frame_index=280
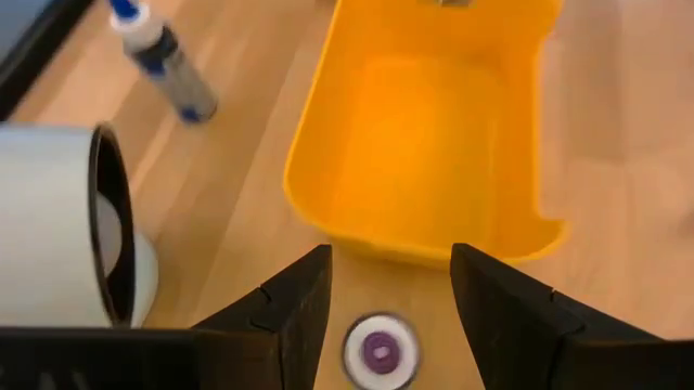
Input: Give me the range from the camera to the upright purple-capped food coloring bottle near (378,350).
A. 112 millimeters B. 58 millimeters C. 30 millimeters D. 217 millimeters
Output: D.
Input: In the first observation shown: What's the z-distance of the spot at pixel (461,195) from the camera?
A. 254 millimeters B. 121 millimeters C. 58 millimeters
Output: A.
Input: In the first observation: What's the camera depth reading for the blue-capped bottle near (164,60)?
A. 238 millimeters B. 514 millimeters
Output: A.
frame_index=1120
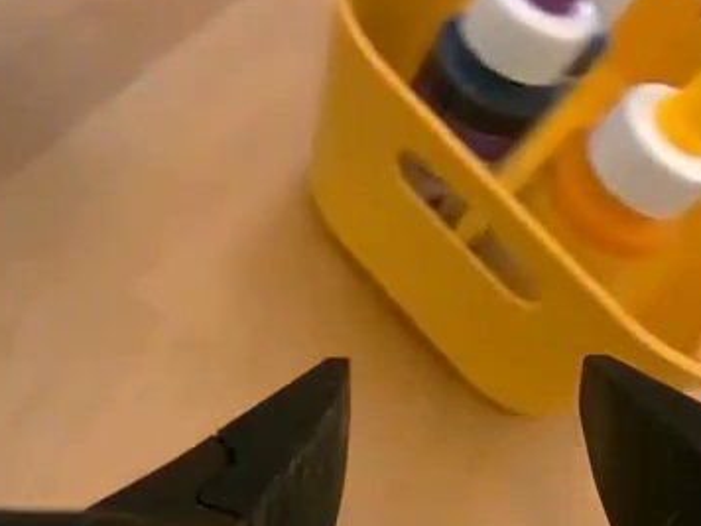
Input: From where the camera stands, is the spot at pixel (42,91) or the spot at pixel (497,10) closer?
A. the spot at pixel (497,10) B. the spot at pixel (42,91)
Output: A.
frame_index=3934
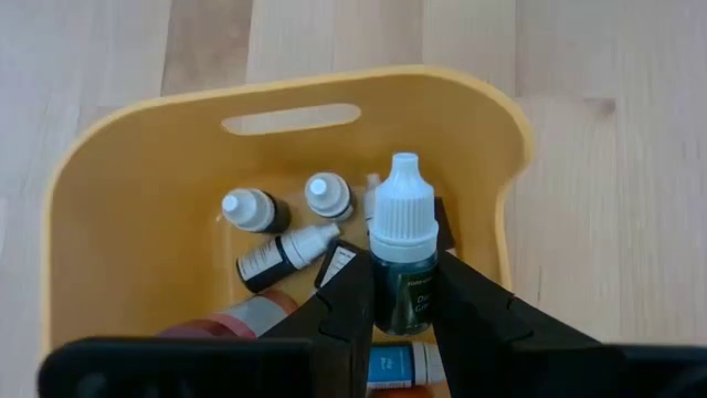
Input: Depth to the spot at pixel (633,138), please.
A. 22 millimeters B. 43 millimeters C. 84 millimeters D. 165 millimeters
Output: D.
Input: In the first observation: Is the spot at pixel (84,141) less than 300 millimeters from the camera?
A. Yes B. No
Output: A.
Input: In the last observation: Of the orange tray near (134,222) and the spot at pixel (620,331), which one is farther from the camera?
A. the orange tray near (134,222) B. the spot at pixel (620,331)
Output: B.
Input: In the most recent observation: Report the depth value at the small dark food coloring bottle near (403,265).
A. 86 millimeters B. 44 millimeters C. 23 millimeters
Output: A.
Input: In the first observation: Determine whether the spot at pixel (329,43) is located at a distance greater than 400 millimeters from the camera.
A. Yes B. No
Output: B.
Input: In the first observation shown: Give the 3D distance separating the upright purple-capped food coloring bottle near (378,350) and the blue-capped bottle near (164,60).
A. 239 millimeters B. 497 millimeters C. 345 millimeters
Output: A.
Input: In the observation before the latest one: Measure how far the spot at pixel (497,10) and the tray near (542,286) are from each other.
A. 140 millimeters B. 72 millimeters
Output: B.
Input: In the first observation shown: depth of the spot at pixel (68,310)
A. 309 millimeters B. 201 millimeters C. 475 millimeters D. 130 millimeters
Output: D.
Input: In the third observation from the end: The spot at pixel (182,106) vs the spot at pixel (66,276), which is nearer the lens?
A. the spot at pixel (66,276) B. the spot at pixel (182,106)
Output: A.
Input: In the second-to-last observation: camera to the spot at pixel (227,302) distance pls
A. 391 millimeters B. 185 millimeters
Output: B.
